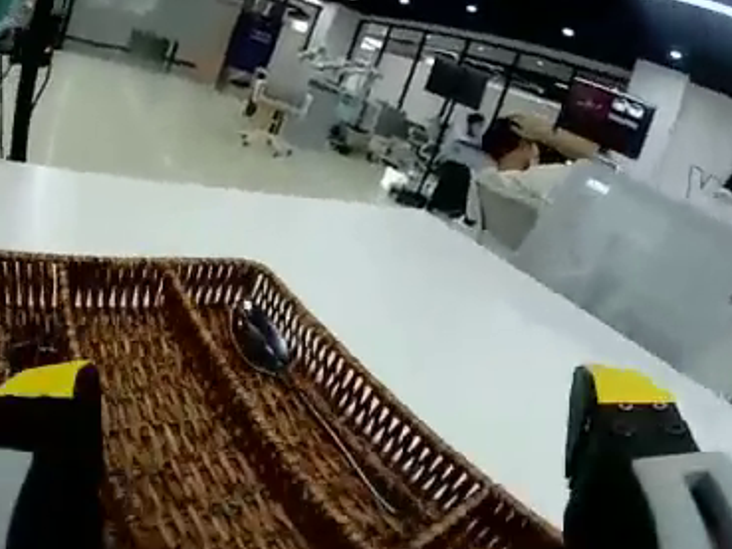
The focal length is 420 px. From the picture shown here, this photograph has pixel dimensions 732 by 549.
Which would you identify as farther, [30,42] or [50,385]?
[30,42]

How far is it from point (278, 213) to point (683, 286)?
727 millimetres

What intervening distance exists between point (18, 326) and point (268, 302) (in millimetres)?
193

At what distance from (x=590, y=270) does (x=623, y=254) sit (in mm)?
77

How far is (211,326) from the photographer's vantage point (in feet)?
1.005

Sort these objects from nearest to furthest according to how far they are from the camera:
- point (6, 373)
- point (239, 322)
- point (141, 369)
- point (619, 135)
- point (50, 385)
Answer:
point (50, 385) < point (6, 373) < point (141, 369) < point (239, 322) < point (619, 135)

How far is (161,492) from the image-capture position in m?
0.174

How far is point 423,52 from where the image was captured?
473.9 centimetres

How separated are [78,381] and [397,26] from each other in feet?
18.244

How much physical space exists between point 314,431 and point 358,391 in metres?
0.039

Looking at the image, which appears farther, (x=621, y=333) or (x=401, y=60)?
(x=401, y=60)

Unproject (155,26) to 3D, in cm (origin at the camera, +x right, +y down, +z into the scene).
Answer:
(-274.3, -312.5, 422.4)

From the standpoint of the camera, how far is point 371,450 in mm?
252

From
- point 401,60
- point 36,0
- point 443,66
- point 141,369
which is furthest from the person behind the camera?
point 401,60

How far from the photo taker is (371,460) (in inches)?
9.68

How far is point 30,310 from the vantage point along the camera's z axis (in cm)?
22.3

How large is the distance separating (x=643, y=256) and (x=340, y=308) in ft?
2.018

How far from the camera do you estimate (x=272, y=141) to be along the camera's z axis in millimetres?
4015

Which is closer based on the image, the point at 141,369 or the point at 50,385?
the point at 50,385

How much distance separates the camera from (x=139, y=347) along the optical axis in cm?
25.6

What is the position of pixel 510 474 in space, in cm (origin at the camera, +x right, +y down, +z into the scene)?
(11.4, 16.3, 29.0)

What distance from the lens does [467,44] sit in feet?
15.148

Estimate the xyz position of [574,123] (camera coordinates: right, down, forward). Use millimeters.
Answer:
(1455, -954, 2483)
